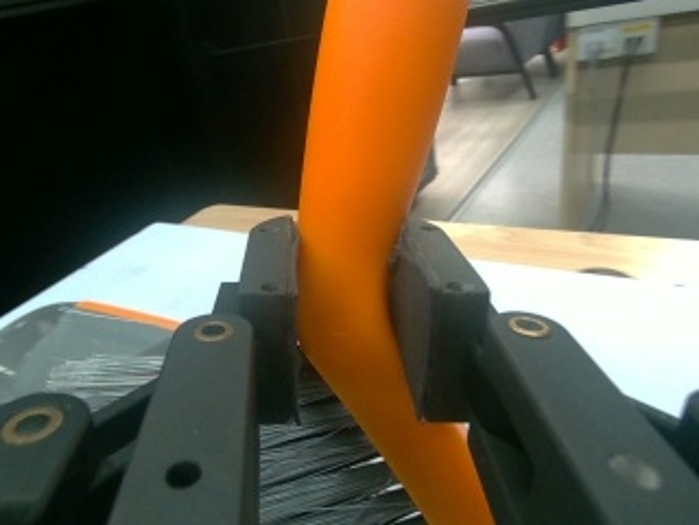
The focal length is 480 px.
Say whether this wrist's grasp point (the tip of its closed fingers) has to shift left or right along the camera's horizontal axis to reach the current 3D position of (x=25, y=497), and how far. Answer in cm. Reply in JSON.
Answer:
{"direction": "left", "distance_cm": 3.1}

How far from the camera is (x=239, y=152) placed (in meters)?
1.480

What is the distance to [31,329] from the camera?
436mm

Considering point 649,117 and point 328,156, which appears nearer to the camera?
point 328,156

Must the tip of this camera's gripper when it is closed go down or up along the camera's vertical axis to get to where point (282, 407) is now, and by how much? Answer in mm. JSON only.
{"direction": "down", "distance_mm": 18}

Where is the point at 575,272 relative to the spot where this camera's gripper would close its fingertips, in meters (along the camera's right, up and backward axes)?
(0.182, -0.001, -0.286)

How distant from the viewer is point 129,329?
0.422 meters

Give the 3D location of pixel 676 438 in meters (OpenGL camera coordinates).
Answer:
(0.042, -0.023, -0.065)

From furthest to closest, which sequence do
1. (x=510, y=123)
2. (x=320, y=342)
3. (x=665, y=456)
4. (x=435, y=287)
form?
1. (x=510, y=123)
2. (x=320, y=342)
3. (x=435, y=287)
4. (x=665, y=456)

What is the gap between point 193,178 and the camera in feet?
4.616

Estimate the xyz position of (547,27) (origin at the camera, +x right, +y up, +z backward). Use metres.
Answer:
(1.347, 1.615, -3.374)

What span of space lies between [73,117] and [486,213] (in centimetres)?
147.4

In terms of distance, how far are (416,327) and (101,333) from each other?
1.388ft

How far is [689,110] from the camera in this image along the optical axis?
123.9 centimetres

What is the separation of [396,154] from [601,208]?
5.195 feet

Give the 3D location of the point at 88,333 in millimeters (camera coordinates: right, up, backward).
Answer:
(-249, -68, -430)

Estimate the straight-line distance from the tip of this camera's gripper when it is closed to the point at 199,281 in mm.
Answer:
411

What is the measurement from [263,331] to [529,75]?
149.17 inches

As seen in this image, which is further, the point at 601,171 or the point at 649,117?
the point at 601,171

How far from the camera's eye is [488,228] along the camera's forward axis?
1.715 ft

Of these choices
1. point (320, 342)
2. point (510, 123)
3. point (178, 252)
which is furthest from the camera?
point (510, 123)

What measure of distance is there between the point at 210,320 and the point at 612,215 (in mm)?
1612

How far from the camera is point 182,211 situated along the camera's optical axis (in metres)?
1.394

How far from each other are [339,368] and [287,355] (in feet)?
0.079

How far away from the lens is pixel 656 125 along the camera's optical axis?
129.6 centimetres

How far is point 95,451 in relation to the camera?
0.193 feet
